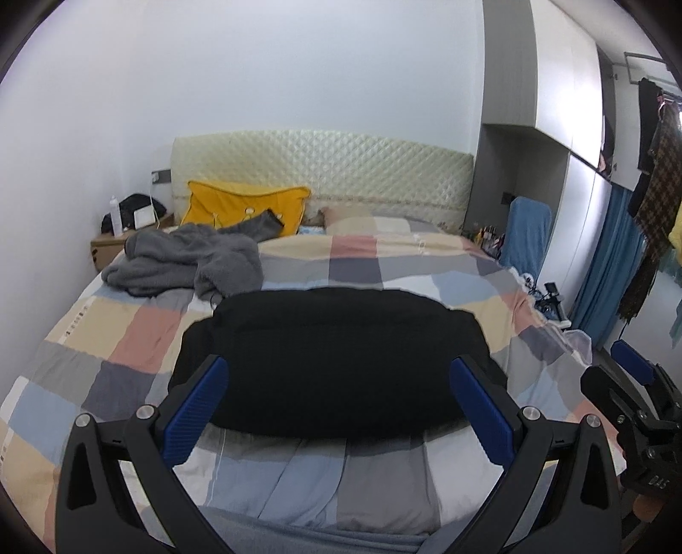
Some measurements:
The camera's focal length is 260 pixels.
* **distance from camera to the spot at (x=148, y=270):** 26.3 inches
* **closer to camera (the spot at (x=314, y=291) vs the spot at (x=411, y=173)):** the spot at (x=314, y=291)
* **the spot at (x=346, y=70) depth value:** 42.1 inches
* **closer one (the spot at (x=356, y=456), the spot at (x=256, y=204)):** the spot at (x=356, y=456)
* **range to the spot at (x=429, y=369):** 14.0 inches
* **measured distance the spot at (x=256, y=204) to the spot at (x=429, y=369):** 42.3 inches
